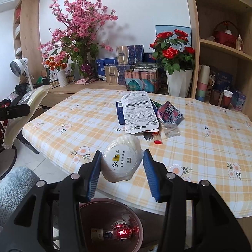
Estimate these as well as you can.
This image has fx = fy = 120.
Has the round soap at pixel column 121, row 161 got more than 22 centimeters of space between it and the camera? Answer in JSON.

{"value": false}

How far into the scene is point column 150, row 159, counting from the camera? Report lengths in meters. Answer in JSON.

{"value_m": 0.103}

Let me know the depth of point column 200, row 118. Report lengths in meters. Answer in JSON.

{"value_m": 0.444}

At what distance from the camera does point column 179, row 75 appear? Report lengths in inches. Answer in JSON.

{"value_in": 22.4}

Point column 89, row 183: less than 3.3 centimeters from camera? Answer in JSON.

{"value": false}

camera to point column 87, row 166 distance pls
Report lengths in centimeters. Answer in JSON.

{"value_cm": 9.1}

